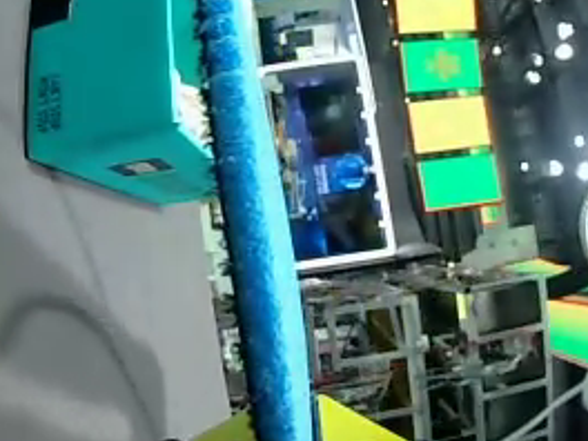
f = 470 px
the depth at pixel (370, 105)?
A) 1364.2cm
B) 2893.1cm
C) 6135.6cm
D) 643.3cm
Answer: D)
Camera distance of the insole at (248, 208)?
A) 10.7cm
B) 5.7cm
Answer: B)
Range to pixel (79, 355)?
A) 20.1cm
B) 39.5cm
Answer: B)
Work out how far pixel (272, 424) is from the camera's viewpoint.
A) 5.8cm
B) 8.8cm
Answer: A)
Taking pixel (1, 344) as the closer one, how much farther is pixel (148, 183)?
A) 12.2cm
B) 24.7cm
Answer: B)
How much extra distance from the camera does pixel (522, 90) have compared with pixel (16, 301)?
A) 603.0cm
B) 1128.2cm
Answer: A)
